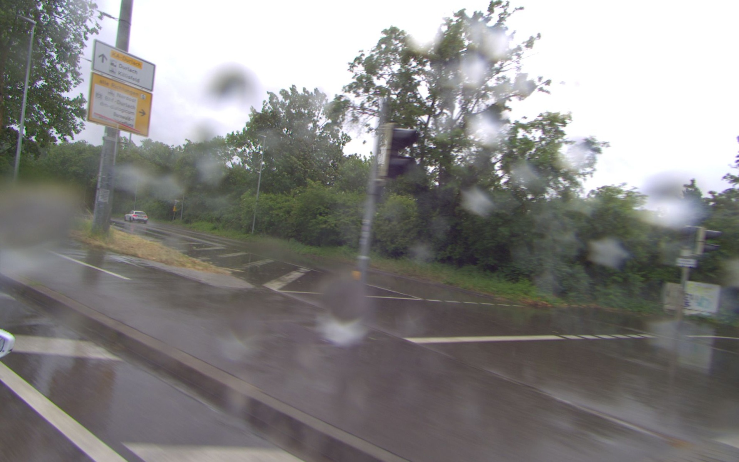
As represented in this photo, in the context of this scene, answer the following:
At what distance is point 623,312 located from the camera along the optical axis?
47.7 ft

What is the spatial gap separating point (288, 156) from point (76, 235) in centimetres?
2455

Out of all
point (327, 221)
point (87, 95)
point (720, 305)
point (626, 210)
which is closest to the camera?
point (87, 95)

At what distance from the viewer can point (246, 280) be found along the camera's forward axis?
10355 millimetres

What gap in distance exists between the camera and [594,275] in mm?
17120

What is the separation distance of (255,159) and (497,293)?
42960mm

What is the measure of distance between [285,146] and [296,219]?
13653 millimetres

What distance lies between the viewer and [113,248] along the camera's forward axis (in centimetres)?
1194

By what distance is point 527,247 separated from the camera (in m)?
16.2

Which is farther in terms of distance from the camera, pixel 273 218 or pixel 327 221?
pixel 273 218

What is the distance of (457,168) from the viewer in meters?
16.4

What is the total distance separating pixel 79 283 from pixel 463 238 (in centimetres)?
1570

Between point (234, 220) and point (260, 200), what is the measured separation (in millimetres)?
4160

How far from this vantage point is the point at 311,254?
2379 centimetres

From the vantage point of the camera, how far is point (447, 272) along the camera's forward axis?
1665 cm

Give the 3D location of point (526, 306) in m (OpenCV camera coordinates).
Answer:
(5.53, 2.22, 13.54)

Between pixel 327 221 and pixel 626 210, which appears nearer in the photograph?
pixel 626 210

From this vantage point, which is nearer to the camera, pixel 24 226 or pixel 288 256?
pixel 24 226

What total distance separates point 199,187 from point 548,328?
4583 centimetres

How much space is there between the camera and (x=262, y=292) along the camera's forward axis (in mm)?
8776

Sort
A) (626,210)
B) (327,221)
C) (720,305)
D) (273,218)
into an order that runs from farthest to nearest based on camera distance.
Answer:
(273,218) → (327,221) → (720,305) → (626,210)

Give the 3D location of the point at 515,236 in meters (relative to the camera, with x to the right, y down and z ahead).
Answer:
(6.88, -0.24, 18.09)

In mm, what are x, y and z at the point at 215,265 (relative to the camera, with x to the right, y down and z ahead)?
(-5324, 786, 13013)
